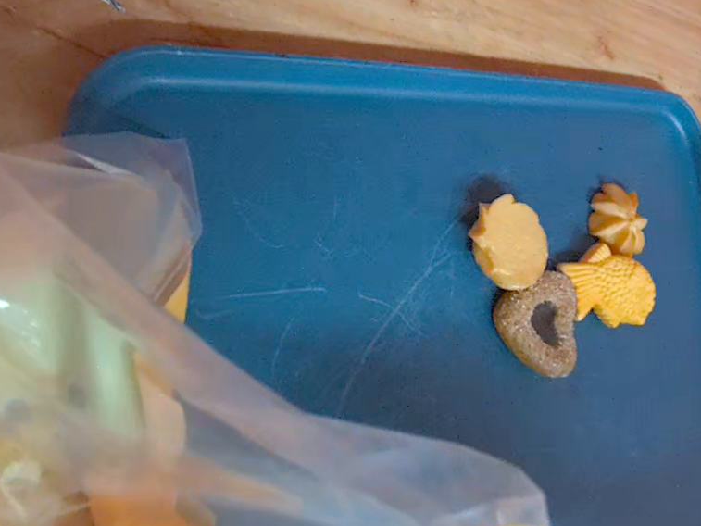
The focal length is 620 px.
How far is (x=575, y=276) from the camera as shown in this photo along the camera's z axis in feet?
1.01

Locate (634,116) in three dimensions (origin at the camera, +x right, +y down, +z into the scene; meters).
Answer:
(0.177, -0.085, 0.375)

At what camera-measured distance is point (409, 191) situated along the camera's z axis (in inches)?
10.76

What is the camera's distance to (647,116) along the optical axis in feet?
1.25

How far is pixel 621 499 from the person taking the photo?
31.6cm

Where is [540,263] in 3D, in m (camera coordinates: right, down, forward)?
(0.090, 0.000, 0.284)

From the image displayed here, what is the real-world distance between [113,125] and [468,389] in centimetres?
17.2

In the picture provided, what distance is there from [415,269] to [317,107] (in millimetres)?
75

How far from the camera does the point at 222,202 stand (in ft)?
0.75

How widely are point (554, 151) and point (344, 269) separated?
149 millimetres

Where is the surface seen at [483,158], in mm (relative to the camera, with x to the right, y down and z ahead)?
(66, -47, 300)

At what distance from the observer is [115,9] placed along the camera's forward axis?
225 mm

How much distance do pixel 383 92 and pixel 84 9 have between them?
0.12 meters

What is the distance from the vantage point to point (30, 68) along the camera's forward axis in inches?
8.18

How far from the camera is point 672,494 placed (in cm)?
34.0

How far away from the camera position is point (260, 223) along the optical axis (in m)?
0.23

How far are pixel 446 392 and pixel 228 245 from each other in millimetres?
111
